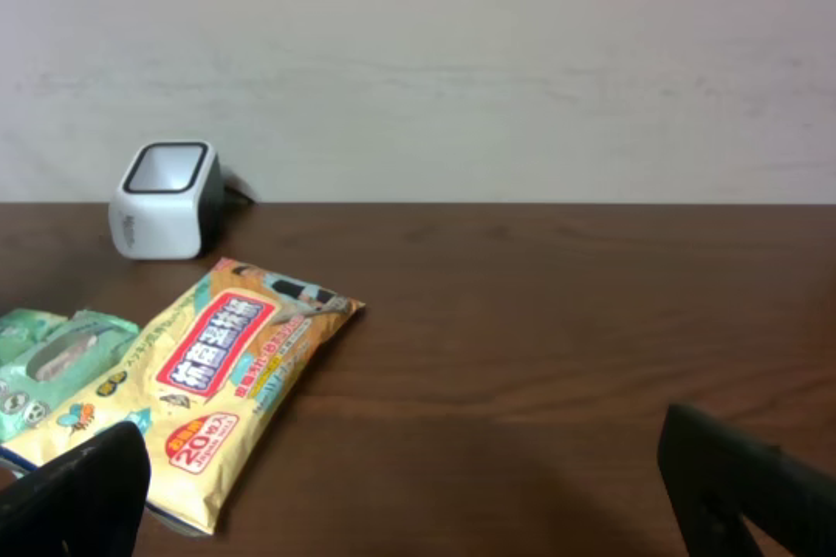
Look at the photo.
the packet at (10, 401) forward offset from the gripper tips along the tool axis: 16 centimetres
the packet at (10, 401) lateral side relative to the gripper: Left
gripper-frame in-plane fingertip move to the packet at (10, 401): Left by 23 centimetres; down by 12 centimetres
